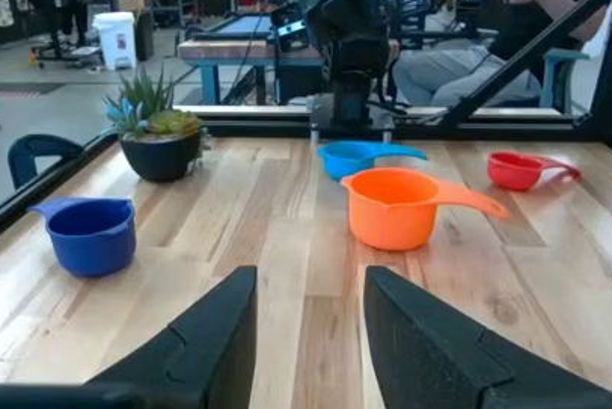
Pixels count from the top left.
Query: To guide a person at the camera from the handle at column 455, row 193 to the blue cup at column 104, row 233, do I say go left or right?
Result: left
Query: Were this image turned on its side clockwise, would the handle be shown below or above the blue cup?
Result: below
